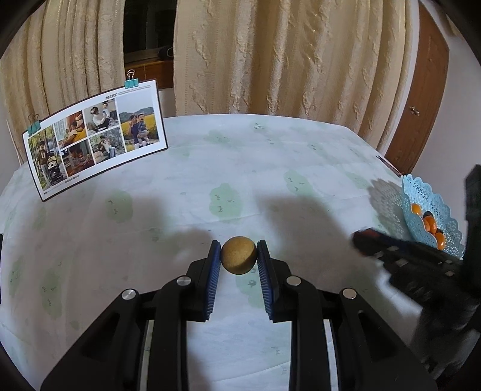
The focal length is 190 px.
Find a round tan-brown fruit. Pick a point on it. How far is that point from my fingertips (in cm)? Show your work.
Where the fingertips would meet: at (238, 246), depth ≈ 13.1 cm
Round tan-brown fruit: at (238, 255), depth ≈ 11.0 cm
Forward = object depth - fingertip depth = 11.0 - 13.1 = -2.1 cm
Right of the fingertips ≈ 0.0 cm
Down from the fingertips ≈ 0.0 cm
Straight-line distance = sqrt(forward^2 + right^2 + down^2) = sqrt((-2.1)^2 + 0.0^2 + 0.0^2) = 2.1 cm
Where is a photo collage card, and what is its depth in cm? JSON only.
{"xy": [93, 137], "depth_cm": 24.1}
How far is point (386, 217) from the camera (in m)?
0.25
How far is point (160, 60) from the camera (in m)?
0.49
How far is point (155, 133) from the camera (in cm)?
31.2
